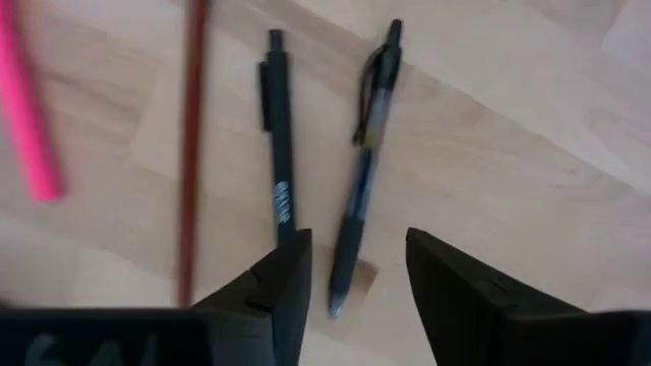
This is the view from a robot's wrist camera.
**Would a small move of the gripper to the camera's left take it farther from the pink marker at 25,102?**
no

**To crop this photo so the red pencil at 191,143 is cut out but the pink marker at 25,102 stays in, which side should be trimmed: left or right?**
right

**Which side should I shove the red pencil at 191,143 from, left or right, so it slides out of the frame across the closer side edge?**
right

